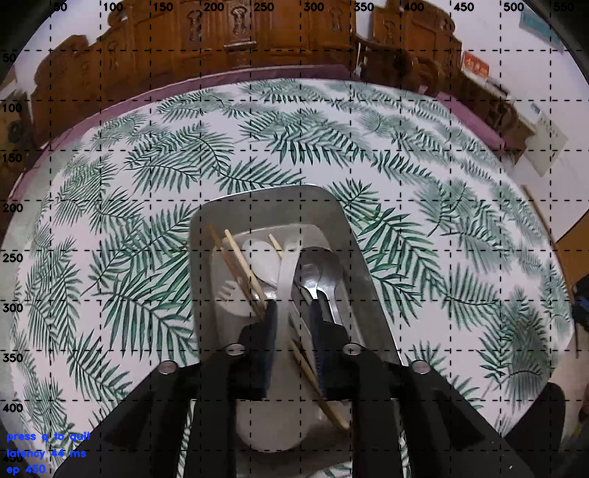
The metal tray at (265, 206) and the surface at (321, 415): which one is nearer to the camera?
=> The surface at (321, 415)
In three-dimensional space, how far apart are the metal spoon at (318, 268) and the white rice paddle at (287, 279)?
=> ~36 mm
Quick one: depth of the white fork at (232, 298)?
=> ~174 mm
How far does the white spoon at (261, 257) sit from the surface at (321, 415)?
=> ~142 mm
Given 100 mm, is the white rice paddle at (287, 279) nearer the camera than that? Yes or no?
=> No
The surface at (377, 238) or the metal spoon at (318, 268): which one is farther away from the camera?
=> The surface at (377, 238)
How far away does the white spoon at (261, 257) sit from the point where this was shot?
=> ~190 mm
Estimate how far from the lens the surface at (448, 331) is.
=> ~181 mm
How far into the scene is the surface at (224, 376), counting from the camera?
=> ~64 mm
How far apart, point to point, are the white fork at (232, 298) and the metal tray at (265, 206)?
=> ~85 mm
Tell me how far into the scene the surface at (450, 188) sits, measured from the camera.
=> ~288 mm
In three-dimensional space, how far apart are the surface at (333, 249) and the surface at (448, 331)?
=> ~150 mm
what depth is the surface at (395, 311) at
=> ~192 mm
